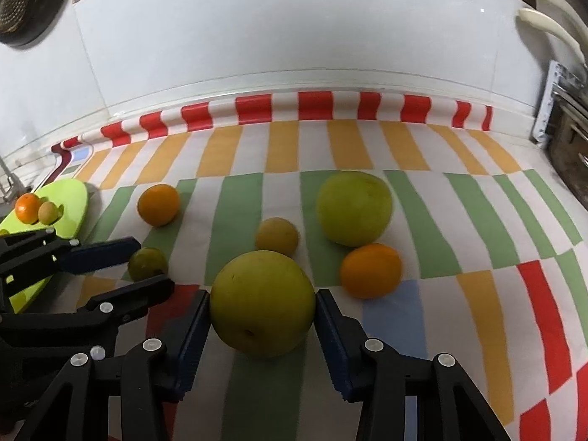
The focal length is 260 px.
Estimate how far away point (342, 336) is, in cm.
8.0
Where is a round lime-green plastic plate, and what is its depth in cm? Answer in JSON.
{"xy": [68, 195], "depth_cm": 24.6}
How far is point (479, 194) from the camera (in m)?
0.184
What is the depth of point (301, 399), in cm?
10.8
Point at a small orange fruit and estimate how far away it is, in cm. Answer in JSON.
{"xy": [159, 203], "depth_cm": 19.1}
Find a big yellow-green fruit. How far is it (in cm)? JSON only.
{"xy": [262, 297], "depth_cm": 10.0}
